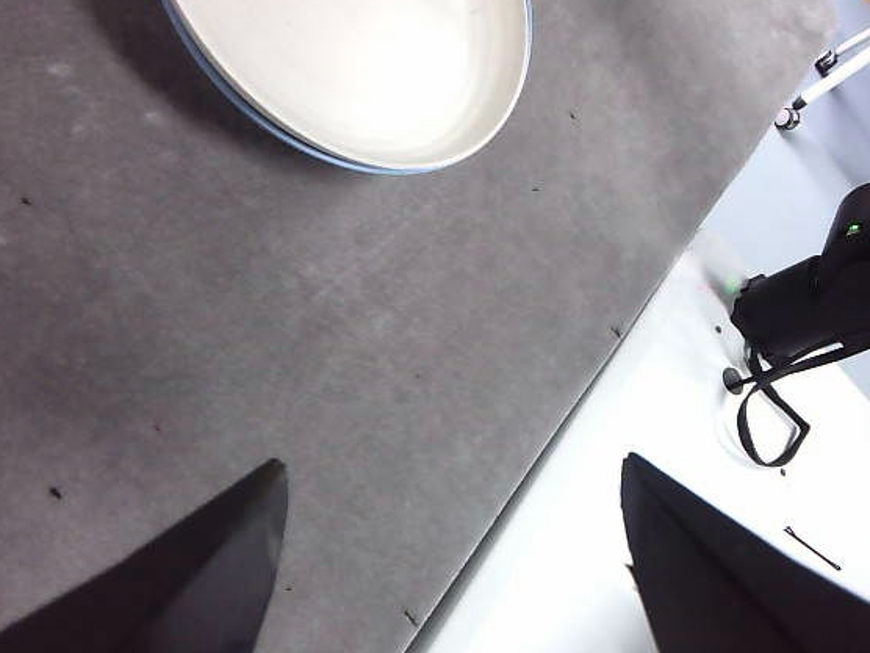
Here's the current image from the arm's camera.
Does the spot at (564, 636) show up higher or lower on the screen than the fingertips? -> lower
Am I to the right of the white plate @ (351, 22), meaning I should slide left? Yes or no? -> yes
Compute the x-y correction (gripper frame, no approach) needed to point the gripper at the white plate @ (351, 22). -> left: 0.06 meters / up: 0.08 meters
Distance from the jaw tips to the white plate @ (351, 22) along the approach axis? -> 0.33 meters
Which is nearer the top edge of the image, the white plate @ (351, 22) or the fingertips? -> the white plate @ (351, 22)
